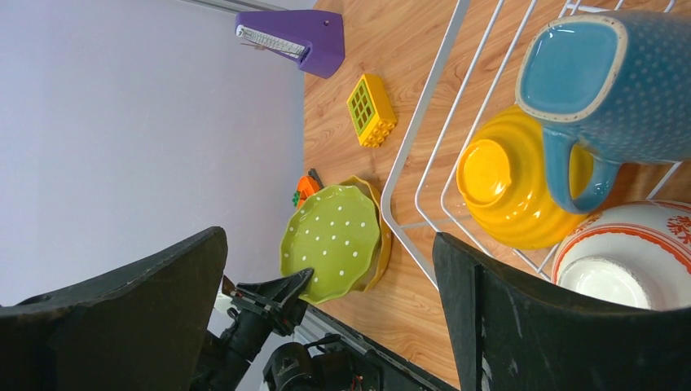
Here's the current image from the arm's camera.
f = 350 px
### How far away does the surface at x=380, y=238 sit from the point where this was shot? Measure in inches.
Close to 20.0 in.

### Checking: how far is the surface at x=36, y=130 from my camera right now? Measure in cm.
Looks like 66.9 cm.

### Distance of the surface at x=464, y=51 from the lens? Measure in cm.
Depth: 40.5 cm.

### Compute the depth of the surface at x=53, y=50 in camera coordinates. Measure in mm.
688 mm from the camera.

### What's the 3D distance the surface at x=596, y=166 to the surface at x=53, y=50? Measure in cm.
91.3 cm

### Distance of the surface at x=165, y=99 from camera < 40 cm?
No.

